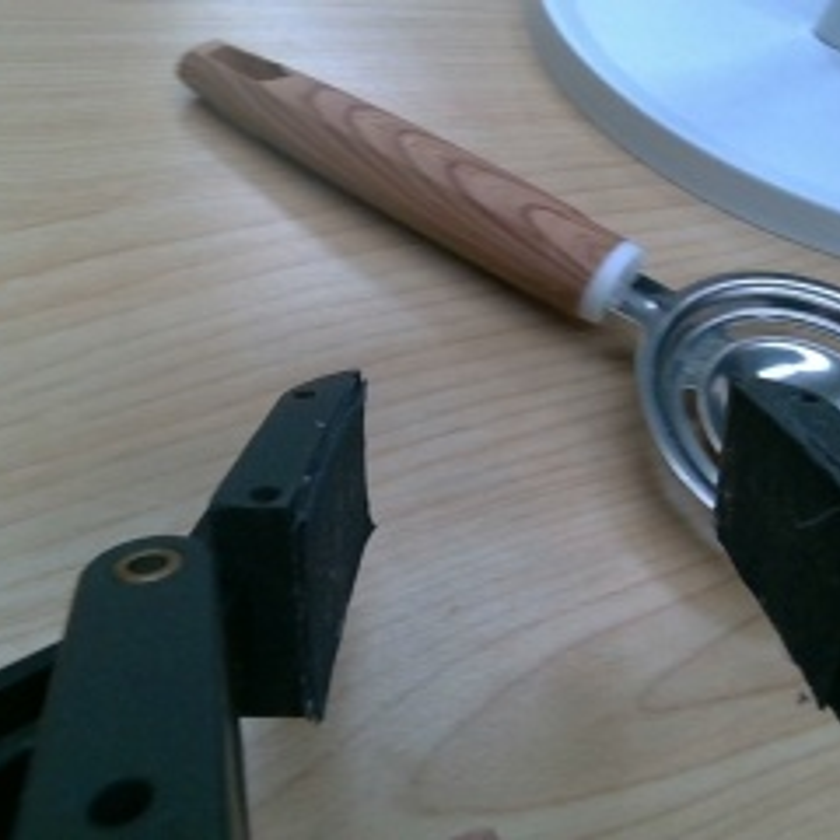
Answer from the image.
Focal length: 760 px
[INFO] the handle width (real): 2 centimetres.
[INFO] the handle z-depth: 16 centimetres.
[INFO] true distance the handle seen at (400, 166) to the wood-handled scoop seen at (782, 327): 9 centimetres.
